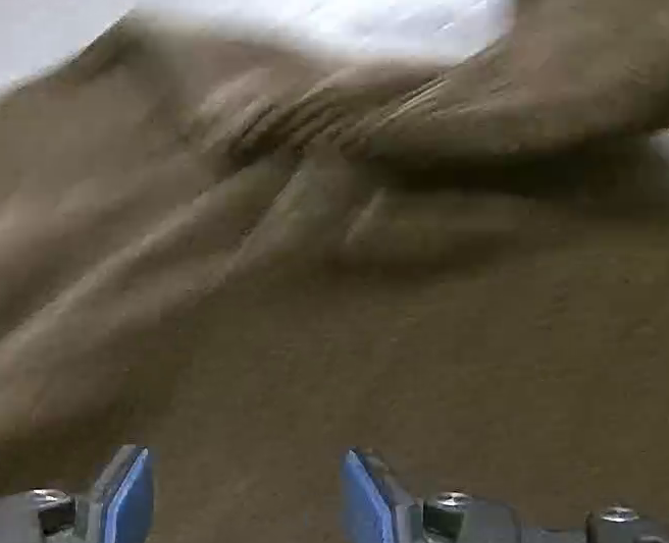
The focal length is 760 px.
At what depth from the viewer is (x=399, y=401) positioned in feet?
0.880

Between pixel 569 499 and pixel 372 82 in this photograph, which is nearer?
pixel 569 499

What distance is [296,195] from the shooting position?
322mm

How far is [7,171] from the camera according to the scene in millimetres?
378

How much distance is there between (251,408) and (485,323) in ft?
0.315

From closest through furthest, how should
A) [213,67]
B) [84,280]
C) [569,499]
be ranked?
[569,499]
[84,280]
[213,67]

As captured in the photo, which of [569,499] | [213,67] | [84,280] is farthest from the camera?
[213,67]

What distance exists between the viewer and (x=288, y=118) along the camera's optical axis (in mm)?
342

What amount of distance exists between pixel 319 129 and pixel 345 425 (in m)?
0.138

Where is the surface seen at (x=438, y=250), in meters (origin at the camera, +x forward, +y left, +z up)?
(0.315, -0.042, 0.009)

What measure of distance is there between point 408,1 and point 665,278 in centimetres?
32.0

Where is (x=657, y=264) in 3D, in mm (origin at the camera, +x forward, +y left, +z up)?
(312, -139, 4)

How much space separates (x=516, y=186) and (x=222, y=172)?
0.137m

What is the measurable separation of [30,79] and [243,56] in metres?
0.143

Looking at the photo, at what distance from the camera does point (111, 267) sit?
1.012 ft

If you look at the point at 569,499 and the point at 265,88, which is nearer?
the point at 569,499

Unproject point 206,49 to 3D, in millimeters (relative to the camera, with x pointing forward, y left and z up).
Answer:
(411, 69, 123)

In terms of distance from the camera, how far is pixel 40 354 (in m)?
0.271

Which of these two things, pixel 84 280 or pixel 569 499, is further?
pixel 84 280

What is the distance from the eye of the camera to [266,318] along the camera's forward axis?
28.9 cm

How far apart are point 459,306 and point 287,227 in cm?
7.6

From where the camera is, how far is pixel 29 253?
322 millimetres

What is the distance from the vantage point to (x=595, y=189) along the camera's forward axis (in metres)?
0.344
